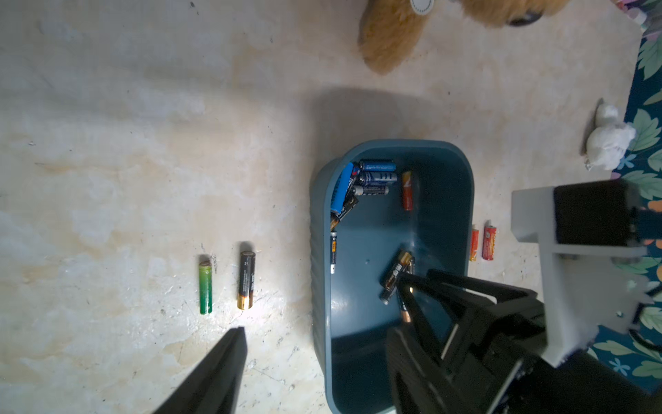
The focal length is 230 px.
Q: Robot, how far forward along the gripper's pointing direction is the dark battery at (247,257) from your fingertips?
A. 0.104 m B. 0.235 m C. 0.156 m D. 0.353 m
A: A
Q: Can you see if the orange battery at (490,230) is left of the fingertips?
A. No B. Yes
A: A
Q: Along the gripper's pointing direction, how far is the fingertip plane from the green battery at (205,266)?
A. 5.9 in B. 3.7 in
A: B
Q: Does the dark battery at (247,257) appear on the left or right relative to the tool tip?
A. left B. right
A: A
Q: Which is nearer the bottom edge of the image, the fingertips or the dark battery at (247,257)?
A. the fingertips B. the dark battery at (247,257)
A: A
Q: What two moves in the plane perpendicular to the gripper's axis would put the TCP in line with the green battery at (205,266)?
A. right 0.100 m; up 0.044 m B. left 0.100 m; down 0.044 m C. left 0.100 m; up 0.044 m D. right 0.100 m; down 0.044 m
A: B
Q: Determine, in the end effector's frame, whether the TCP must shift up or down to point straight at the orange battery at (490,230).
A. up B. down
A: B
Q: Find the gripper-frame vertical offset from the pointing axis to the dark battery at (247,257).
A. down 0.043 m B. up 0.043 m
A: A
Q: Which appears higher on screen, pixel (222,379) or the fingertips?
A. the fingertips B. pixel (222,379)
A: A
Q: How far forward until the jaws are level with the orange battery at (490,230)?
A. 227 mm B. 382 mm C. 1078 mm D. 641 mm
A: A
